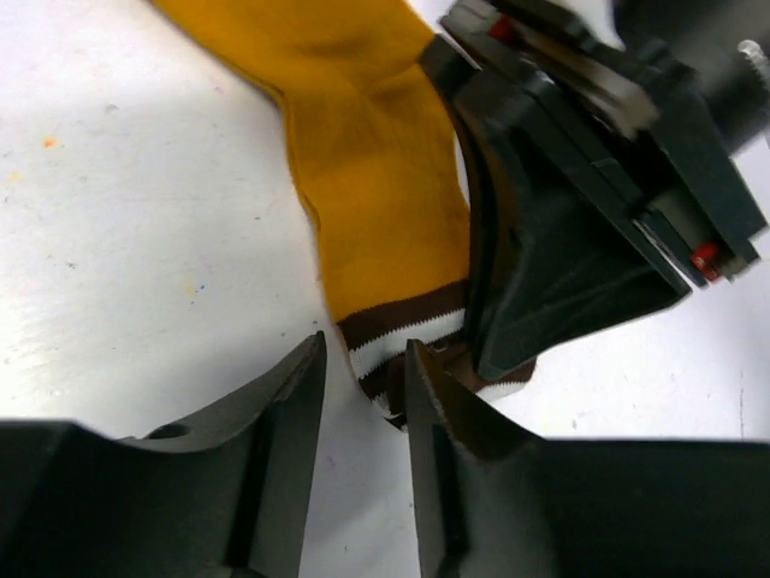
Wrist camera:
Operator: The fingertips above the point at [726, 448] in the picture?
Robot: yes
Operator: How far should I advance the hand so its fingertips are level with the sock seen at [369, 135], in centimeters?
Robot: 9.1 centimeters
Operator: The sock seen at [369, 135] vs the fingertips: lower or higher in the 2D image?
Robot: higher
